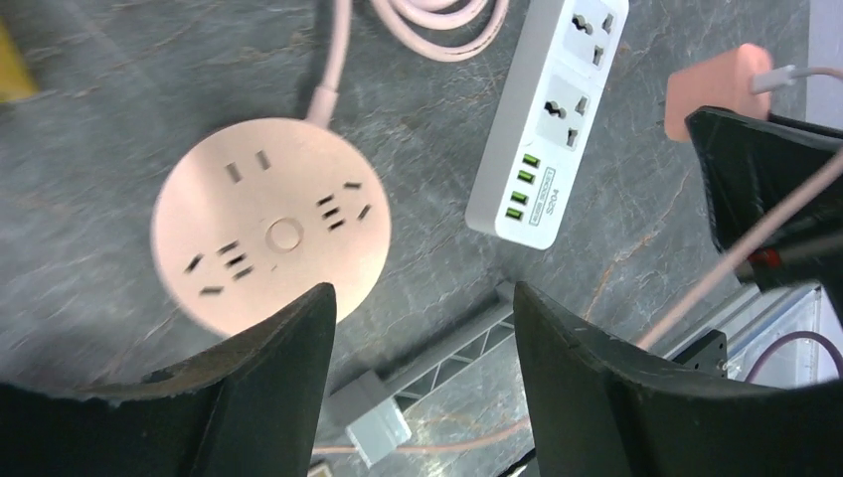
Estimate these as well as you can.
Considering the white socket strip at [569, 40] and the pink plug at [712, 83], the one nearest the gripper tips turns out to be the white socket strip.
